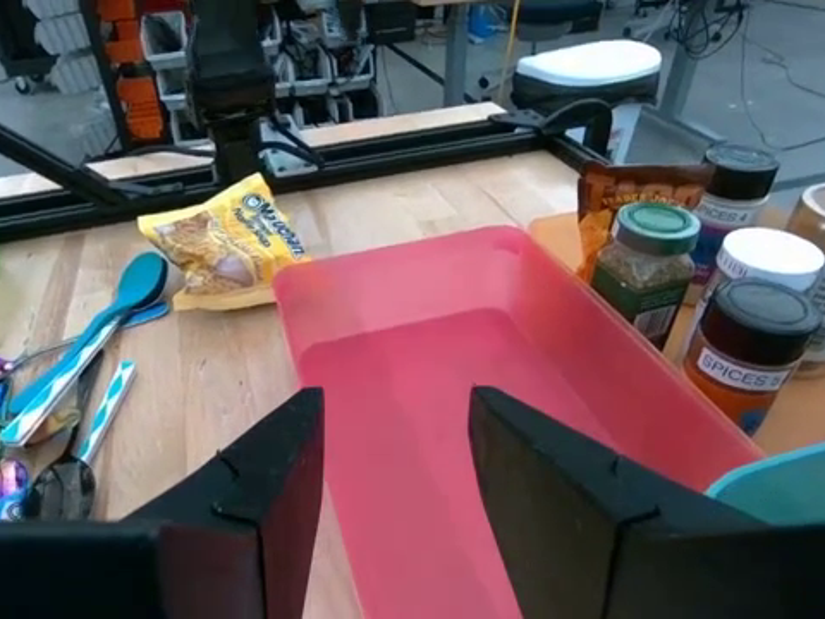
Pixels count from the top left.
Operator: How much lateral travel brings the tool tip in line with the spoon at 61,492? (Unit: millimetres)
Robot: left by 172 millimetres
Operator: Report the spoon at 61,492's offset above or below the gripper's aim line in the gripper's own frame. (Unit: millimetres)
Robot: down by 152 millimetres
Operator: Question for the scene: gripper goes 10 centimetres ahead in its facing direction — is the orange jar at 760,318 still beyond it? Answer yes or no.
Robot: yes
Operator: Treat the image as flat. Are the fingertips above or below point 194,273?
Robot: below
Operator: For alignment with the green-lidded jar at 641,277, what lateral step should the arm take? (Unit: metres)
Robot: right by 0.164 metres
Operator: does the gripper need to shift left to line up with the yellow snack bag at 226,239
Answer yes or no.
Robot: yes
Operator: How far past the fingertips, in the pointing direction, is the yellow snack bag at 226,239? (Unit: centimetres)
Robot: 34.9 centimetres
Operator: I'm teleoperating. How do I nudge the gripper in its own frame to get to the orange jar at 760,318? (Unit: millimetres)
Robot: right by 184 millimetres / down by 37 millimetres / forward by 145 millimetres
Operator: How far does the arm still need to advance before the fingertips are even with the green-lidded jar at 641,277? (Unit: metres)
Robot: 0.216 metres
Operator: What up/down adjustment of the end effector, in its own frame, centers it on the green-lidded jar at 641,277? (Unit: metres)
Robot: down by 0.039 metres
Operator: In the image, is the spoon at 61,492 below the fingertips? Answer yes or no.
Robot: yes
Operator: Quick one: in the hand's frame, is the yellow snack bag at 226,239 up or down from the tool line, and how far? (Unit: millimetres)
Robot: down by 47 millimetres
